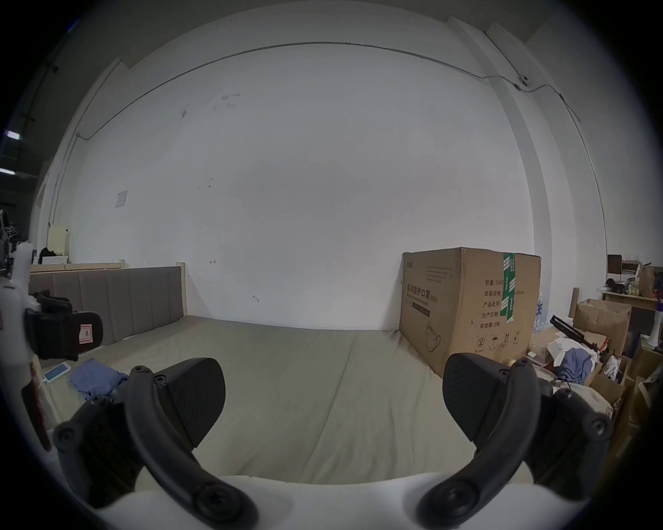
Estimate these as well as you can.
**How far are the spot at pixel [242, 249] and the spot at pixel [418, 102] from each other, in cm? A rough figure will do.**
182

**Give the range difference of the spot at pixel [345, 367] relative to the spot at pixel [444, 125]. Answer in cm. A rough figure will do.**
-46

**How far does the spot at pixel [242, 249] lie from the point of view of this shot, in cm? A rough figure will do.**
119

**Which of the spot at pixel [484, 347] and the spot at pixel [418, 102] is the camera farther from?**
spot at pixel [418, 102]

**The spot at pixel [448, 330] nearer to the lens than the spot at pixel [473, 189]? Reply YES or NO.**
YES.

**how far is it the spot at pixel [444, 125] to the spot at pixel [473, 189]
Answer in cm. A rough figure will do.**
60

